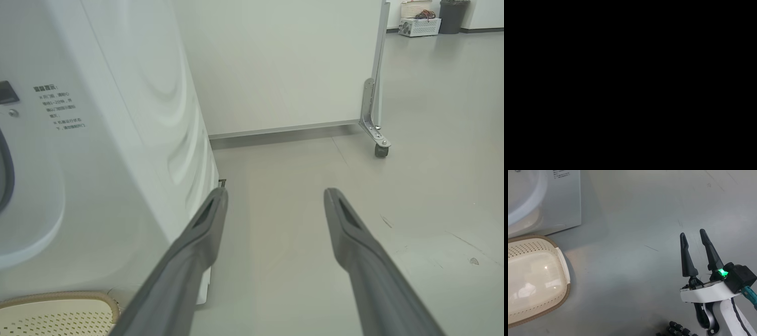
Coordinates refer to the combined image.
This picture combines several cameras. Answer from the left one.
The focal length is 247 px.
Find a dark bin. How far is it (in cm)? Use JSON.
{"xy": [452, 15], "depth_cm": 270.1}
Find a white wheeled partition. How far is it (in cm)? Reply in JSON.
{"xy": [377, 107], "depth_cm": 91.1}
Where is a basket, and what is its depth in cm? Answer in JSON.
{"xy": [44, 306], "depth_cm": 40.9}
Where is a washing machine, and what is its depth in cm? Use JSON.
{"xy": [95, 143], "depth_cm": 25.3}
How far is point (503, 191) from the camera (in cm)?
69.1
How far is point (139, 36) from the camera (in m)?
0.343
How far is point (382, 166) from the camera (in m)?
0.837
